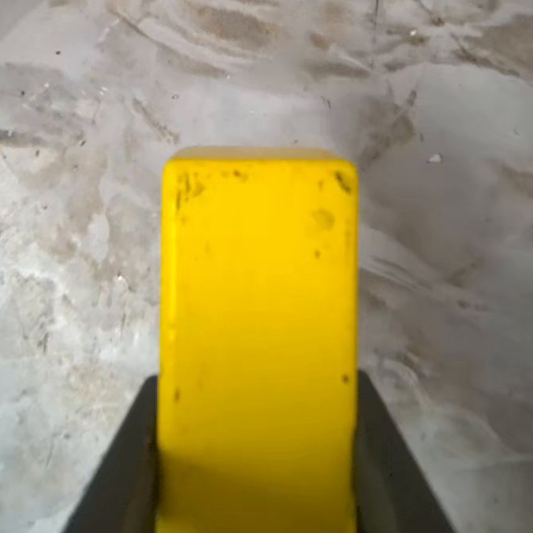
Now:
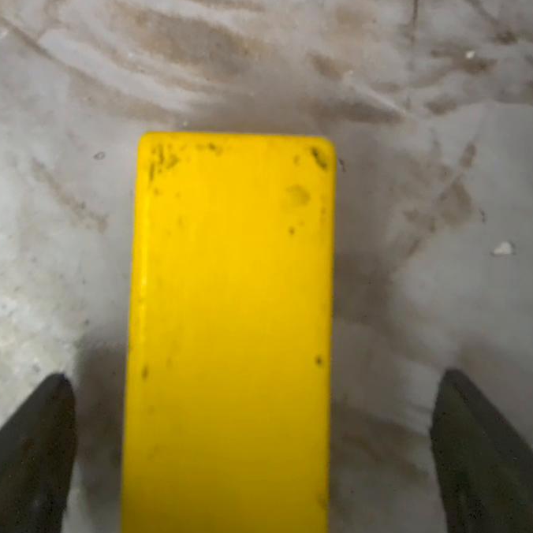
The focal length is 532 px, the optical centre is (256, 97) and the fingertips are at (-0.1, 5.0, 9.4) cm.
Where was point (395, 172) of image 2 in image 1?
[363, 108]
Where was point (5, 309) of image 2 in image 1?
[116, 191]
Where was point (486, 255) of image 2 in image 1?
[423, 162]
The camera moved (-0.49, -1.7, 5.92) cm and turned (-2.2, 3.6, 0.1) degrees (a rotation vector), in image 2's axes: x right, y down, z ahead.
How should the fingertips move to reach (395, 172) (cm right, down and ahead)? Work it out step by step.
In image 1: (363, 108)
Lens distortion: small
Corrected for the turn = (363, 108) rotated by (2.2, -3.6, -0.1) degrees = (329, 87)
Parallax in y = 87 - 172 = -85 px
Pixels from centre = 87 - 97 = -10 px
Depth = (focal length * move down - pixels from centre * move ahead) / parallax = (532 * (-1.7) - (-10) * 5.92) / (-85) = (-904.4 - (-59.2)) / (-85) = -845.2 / (-85) = 9.9 cm
Right of the camera = (x - centre x) * depth / focal length = (395 - 256) * 9.9 / 532 = 2.6 cm
Down from the camera = (y - centre y) * depth / focal length = (172 - 97) * 9.9 / 532 = 1.4 cm
Offset = (right, down, depth) - fingertips = (2.6, 1.4, 9.9) - (-0.1, 5.0, 9.4) = (2.7, -3.6, 0.5) cm
Between the fingers? no
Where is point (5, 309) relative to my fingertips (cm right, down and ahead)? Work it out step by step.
In image 1: (116, 191)
Lens distortion: small
Corrected for the turn = (116, 191) rotated by (2.2, -3.6, -0.1) degrees = (81, 172)
Parallax in y = 172 - 309 = -137 px
Pixels from centre = 172 - 97 = 75 px
Depth = (focal length * move down - pixels from centre * move ahead) / parallax = (532 * (-1.7) - 75 * 5.92) / (-137) = (-904.4 - 444) / (-137) = -1348.4 / (-137) = 9.8 cm
Right of the camera: about -4.6 cm
Down from the camera: about 3.7 cm
Offset = (right, down, depth) - fingertips = (-4.6, 3.7, 9.8) - (-0.1, 5.0, 9.4) = (-4.5, -1.3, 0.4) cm
Between the fingers? maybe
